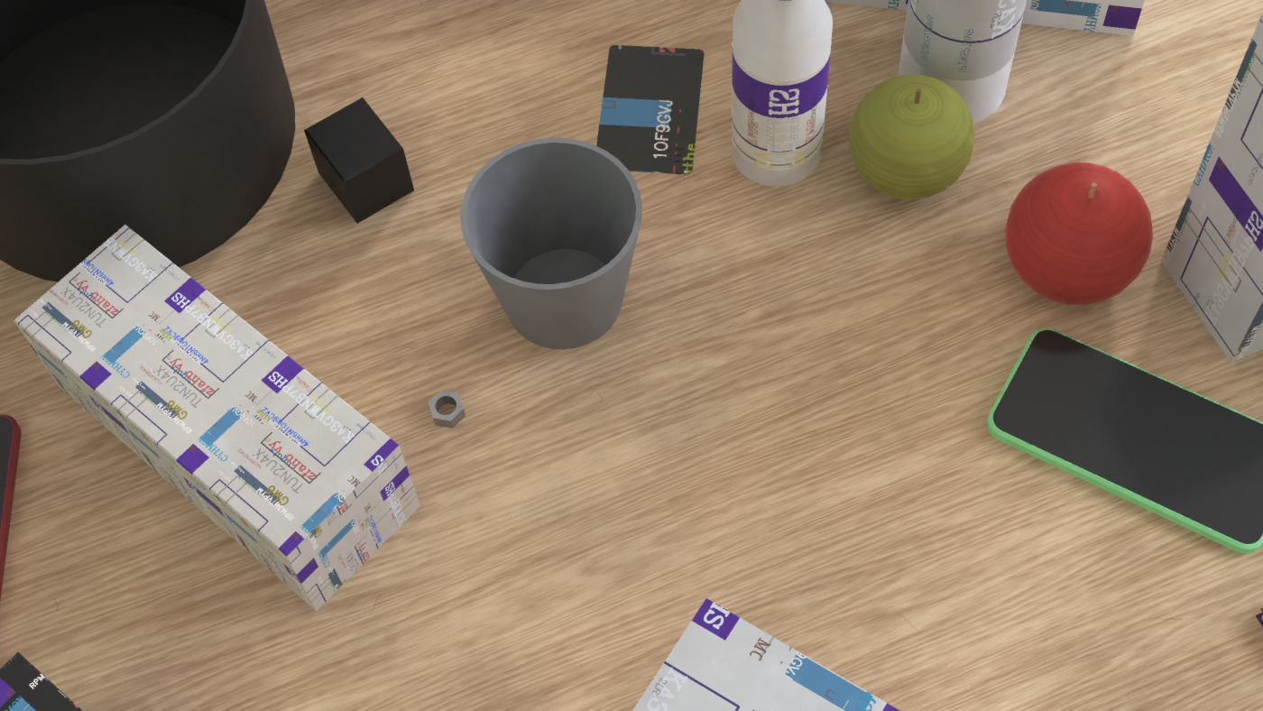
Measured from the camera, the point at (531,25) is 1.02m away.
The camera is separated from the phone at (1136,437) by 0.87m.
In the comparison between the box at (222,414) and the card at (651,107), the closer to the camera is the box.
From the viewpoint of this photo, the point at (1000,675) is 0.82m away.
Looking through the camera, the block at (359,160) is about 0.93m away.
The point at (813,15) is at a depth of 0.85m.
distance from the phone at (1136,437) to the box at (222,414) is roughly 0.44m
